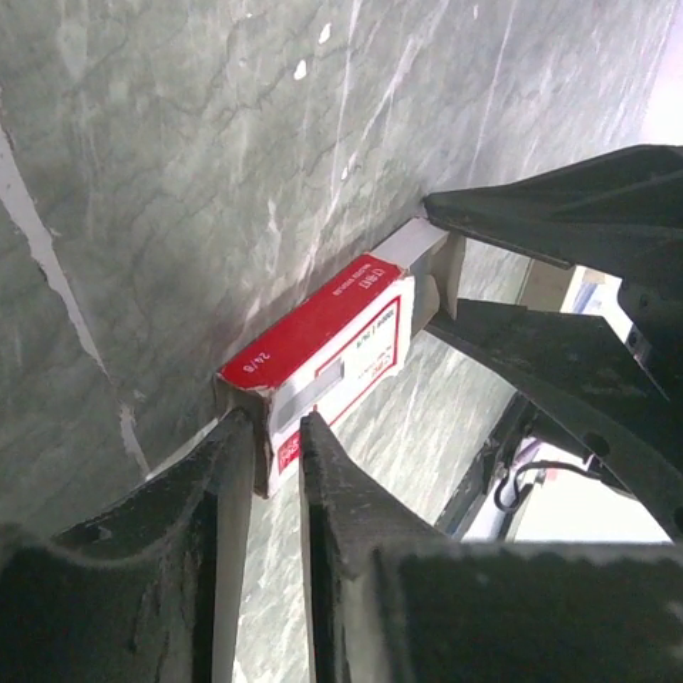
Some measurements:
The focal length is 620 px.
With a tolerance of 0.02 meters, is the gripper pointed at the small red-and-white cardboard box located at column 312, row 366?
Yep.
